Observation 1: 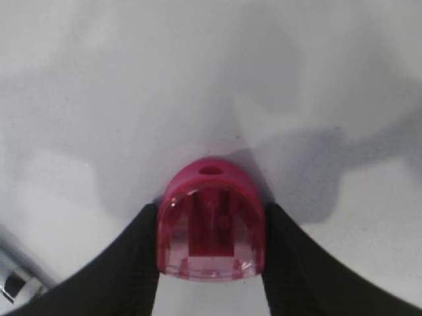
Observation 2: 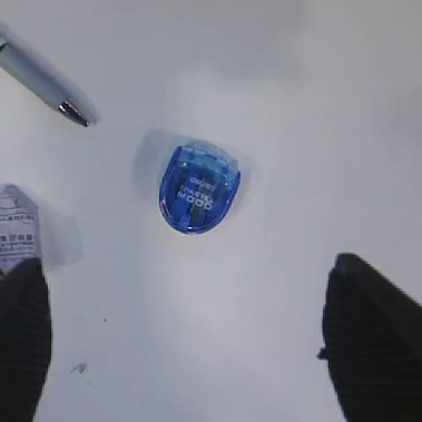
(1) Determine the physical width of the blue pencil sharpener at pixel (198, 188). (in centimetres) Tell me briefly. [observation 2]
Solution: 3.7 cm
